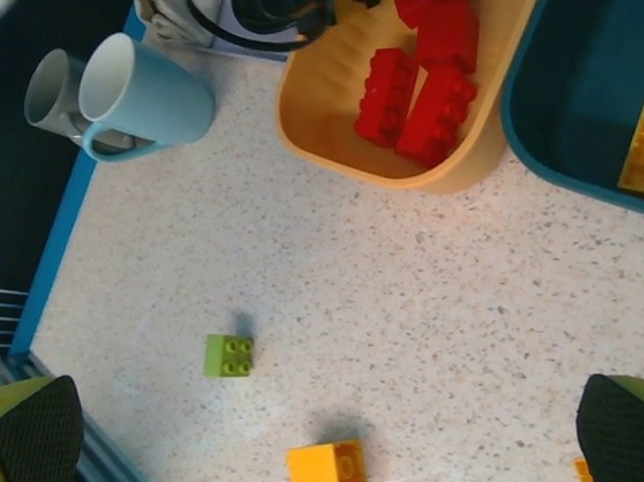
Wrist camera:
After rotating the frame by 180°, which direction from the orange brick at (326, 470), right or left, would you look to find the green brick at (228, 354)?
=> right
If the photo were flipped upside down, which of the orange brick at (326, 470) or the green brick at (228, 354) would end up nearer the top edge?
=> the orange brick
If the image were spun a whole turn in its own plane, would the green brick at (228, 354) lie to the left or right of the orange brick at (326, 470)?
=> left
